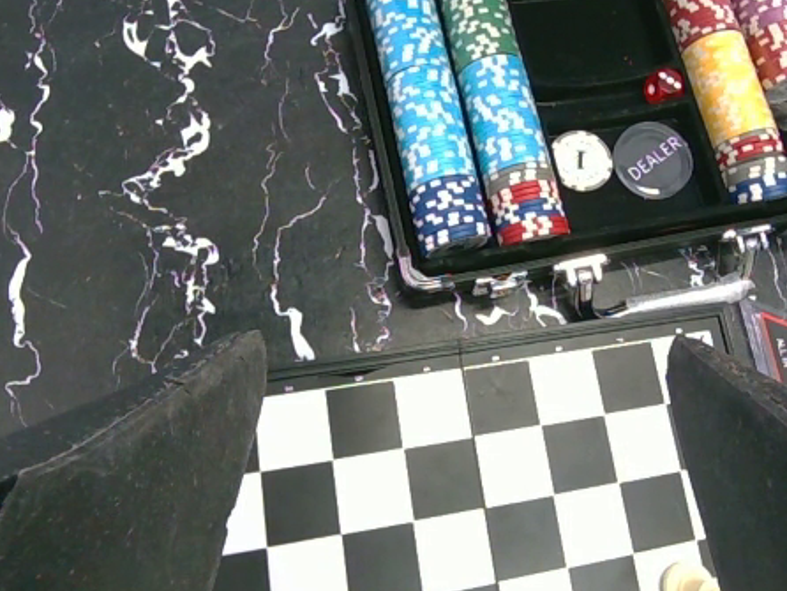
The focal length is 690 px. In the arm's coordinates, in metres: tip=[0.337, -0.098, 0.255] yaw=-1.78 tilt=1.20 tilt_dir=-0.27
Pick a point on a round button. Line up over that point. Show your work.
Round button: at (653, 161)
Where the gripper would land: (406, 437)
Gap right in the picture ≈ 0.146 m
Gap up in the picture ≈ 0.168 m
Picture right, in the arm's axes = (cos(yaw), sin(yaw)) = (cos(-1.78), sin(-1.78)) = (-0.208, -0.978)
Picture up, in the arm's axes = (-sin(yaw), cos(yaw)) = (0.978, -0.208)
Move = gap right * picture right + gap up * picture up = 0.146 * (-0.208, -0.978) + 0.168 * (0.978, -0.208) = (0.134, -0.178) m
New position = tip + move = (0.337, -0.098) + (0.134, -0.178) = (0.471, -0.276) m
Distance to move = sqrt(0.134^2 + (-0.178)^2) = 0.223 m
Lined up before moving (within 0.02 m)? 0.223 >= 0.02, so no
